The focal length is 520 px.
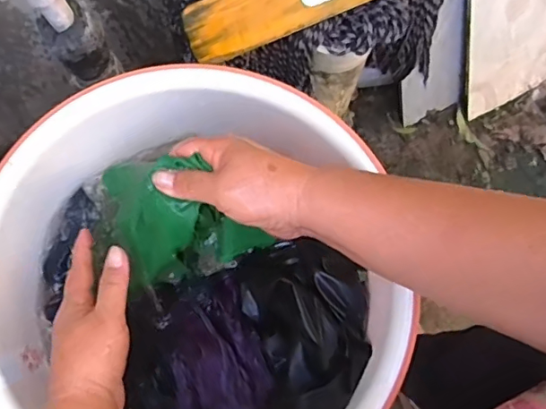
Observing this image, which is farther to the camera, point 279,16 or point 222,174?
point 279,16

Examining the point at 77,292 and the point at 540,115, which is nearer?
the point at 77,292

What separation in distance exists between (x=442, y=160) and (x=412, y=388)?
42.8 centimetres

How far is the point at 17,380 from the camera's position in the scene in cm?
42.8

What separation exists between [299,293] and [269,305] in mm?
31

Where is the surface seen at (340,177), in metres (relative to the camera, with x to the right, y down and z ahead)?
(0.044, -0.017, 0.343)

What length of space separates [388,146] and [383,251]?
0.635m

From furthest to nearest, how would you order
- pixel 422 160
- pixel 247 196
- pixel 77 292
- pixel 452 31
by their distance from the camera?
pixel 422 160 → pixel 452 31 → pixel 77 292 → pixel 247 196

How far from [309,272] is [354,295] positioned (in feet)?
0.143

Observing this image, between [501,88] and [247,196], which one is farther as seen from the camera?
[501,88]

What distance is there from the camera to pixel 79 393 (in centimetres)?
33.5

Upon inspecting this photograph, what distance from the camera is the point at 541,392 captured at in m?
0.303

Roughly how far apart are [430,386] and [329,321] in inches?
12.40

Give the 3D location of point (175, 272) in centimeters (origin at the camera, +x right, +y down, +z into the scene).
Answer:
(-9.0, 6.3, 47.0)

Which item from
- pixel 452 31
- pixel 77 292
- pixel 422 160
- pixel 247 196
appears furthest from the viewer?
pixel 422 160

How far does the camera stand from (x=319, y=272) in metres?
0.451

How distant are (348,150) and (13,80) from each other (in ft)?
1.728

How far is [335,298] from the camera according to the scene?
1.467 feet

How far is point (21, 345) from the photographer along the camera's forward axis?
45.0 centimetres

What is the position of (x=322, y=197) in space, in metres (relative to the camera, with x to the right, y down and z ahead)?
(0.032, -0.004, 0.338)

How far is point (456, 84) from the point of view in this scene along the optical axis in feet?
3.031

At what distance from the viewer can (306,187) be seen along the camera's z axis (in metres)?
0.343

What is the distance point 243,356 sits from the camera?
43.4cm
